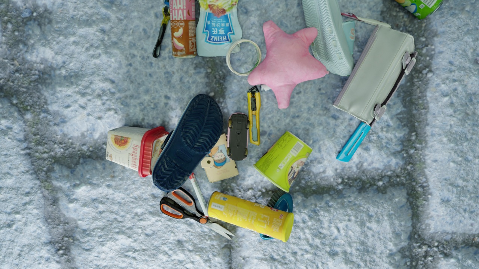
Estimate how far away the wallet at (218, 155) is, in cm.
89.1
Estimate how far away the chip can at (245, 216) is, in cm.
85.9
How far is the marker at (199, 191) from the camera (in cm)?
90.6
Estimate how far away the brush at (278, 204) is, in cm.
89.6
